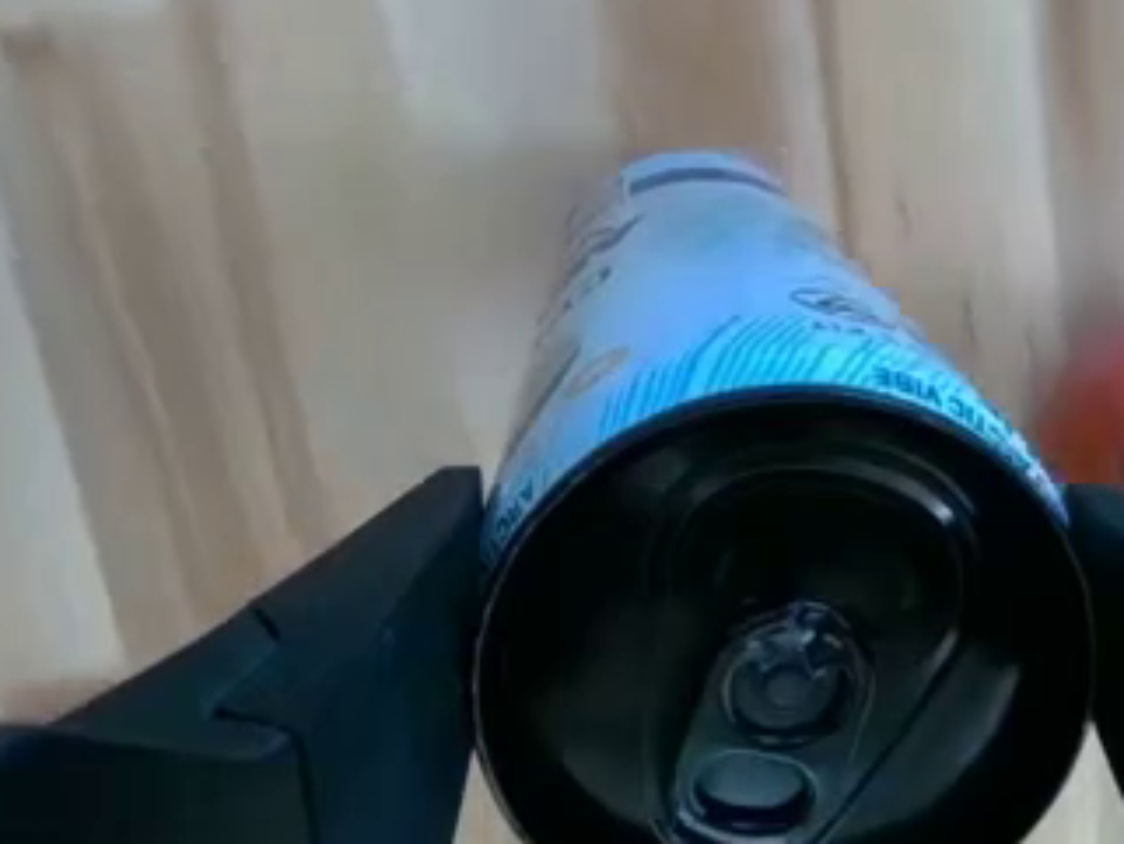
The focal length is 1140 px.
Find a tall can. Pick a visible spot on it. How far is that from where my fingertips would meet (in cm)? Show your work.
Where the fingertips would meet: at (804, 524), depth ≈ 10.9 cm
Tall can: at (782, 649), depth ≈ 9.5 cm
Forward = object depth − fingertip depth = 9.5 − 10.9 = -1.4 cm
Right of the fingertips ≈ -0.3 cm
Down from the fingertips ≈ 0.8 cm
Distance = √(forward² + right² + down²) = √((-1.4)² + (-0.3)² + 0.8²) = 1.6 cm
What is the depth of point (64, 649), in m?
0.260
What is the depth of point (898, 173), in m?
0.245
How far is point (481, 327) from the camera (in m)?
0.248
